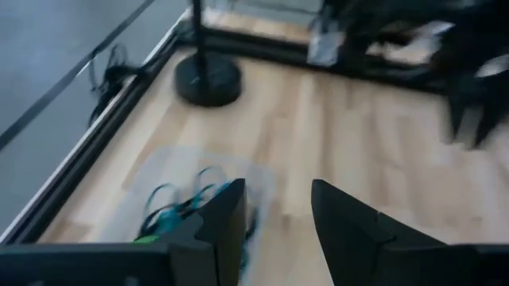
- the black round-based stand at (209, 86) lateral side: left
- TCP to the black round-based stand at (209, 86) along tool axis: 353 millimeters
